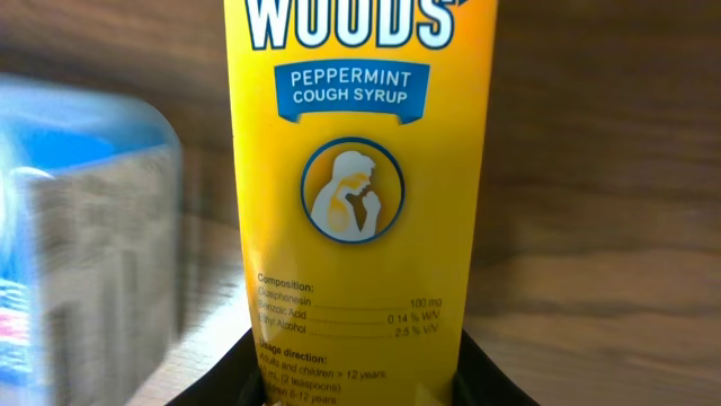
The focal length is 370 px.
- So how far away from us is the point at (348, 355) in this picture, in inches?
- I'd say 2.5 inches.
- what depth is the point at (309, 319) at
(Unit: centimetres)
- Maybe 6.3 centimetres.
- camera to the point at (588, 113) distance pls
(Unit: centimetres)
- It's roughly 12.0 centimetres from the lens.
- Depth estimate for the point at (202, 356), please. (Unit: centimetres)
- 16.2 centimetres from the camera.
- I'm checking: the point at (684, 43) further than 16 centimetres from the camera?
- no
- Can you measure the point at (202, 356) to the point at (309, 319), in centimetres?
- It's about 12.7 centimetres.
